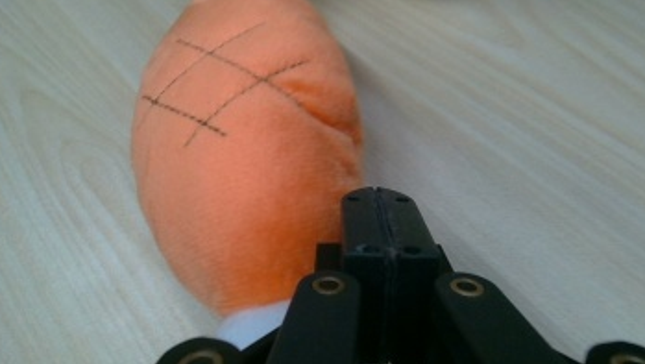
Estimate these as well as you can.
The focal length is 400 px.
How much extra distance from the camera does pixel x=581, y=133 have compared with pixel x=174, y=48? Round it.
Roughly 1 inch farther from the camera.
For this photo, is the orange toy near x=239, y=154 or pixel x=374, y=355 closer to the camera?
That's pixel x=374, y=355.
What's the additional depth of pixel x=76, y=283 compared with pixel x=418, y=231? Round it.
Approximately 3 inches.
